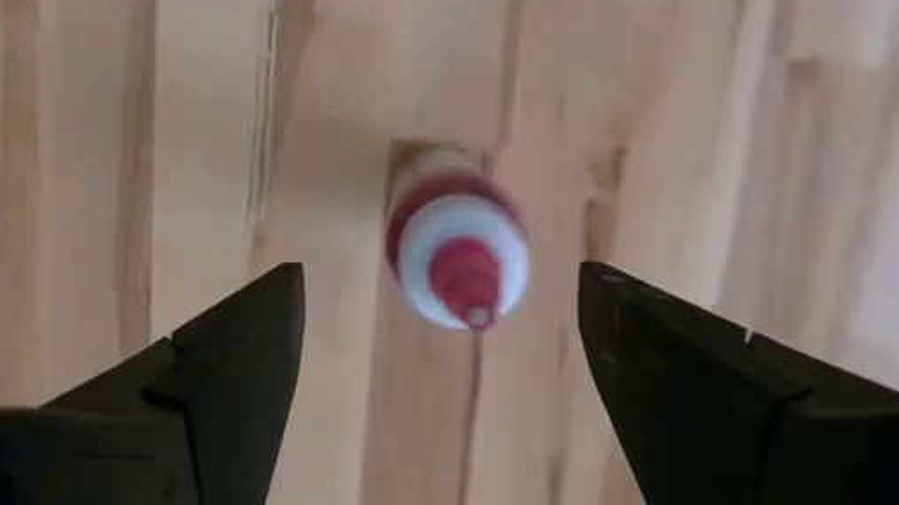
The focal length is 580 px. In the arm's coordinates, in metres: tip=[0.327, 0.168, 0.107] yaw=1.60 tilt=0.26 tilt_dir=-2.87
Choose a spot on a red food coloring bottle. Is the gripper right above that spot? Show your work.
Red food coloring bottle: pixel (457, 248)
Spot straight below the gripper: (449, 279)
Offset right in the picture ≈ 0.001 m
Offset up in the picture ≈ 0.006 m
Picture right, in the arm's axes = (cos(yaw), sin(yaw)) = (cos(1.60), sin(1.60)) = (-0.029, 1.000)
Picture up, in the arm's axes = (-sin(yaw), cos(yaw)) = (-1.000, -0.029)
Move = offset right × picture right + offset up × picture up = 0.001 × (-0.029, 1.000) + 0.006 × (-1.000, -0.029) = (-0.006, 0.001) m
Goal = tip + move = (0.327, 0.168) + (-0.006, 0.001) = (0.321, 0.169) m
Distance to move = √((-0.006)² + 0.001²) = 0.006 m
Lined up (within 0.02 m)? 0.006 < 0.02, so yes
